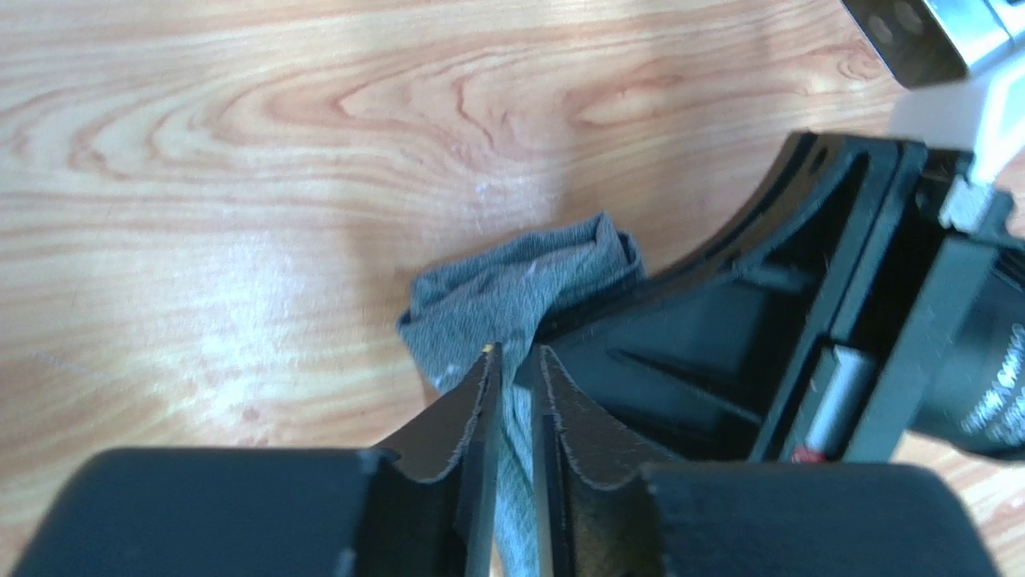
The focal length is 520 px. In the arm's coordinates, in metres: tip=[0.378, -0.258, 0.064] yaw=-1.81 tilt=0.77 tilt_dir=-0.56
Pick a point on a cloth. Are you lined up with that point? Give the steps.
Cloth: at (482, 299)
Spot straight below the gripper: (494, 338)
Error right in the image ≈ -0.003 m
Error up in the image ≈ 0.013 m
Image right, in the arm's axes = (cos(yaw), sin(yaw)) = (cos(-1.81), sin(-1.81)) = (-0.237, -0.972)
Image up, in the arm's axes = (-sin(yaw), cos(yaw)) = (0.972, -0.237)
Move = error right × image right + error up × image up = -0.003 × (-0.237, -0.972) + 0.013 × (0.972, -0.237) = (0.013, 0.000) m
Goal = tip + move = (0.378, -0.258) + (0.013, 0.000) = (0.391, -0.258) m
Length of the move = √(0.013² + 0.000²) = 0.013 m
Lined up (within 0.02 m)? 0.013 < 0.02, so yes
